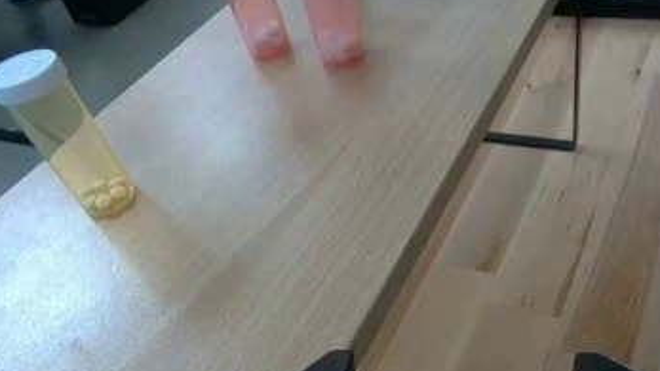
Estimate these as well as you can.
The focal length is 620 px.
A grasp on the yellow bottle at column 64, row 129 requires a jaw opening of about 2.3 centimetres.
